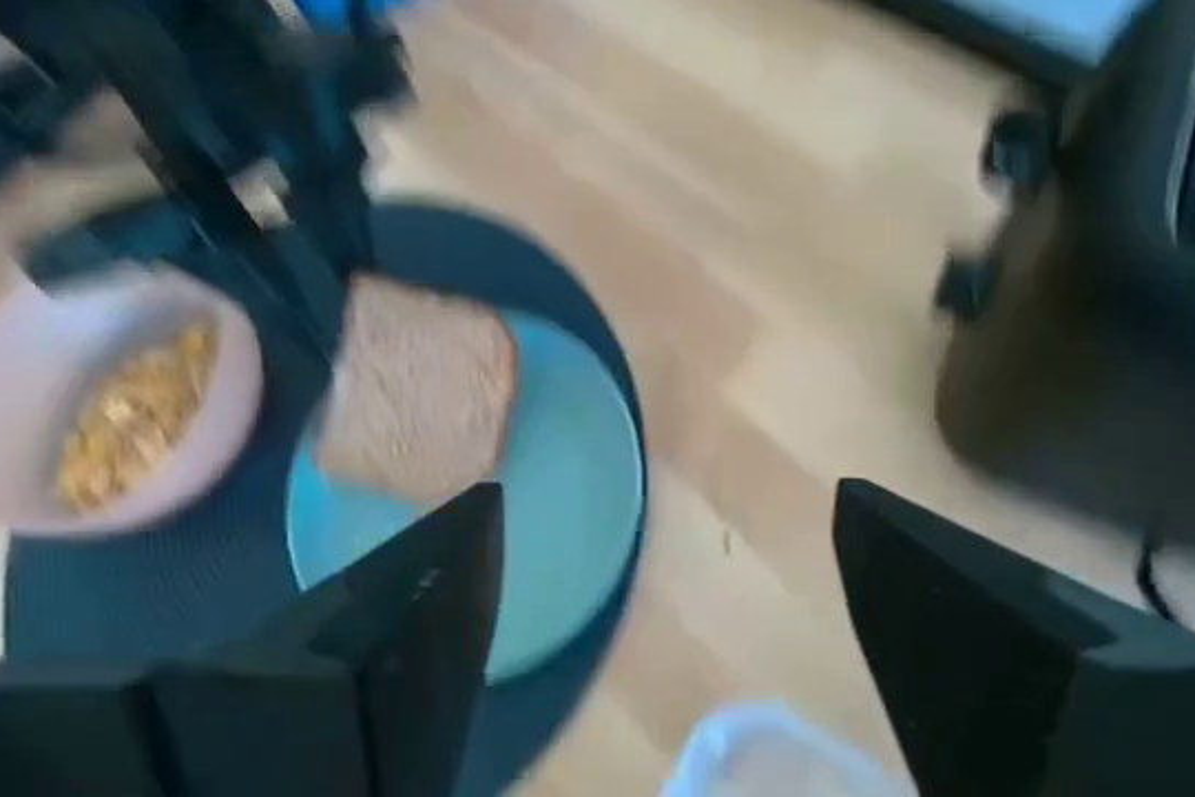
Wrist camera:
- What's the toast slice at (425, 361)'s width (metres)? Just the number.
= 0.086
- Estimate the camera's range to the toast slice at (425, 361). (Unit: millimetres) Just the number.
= 357
